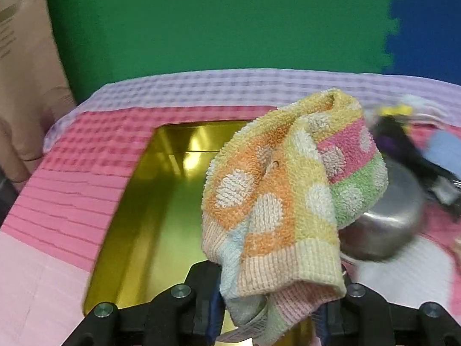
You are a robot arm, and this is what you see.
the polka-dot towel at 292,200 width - 7 centimetres
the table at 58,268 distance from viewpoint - 22 centimetres
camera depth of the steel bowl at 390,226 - 21 centimetres
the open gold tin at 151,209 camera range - 26 centimetres
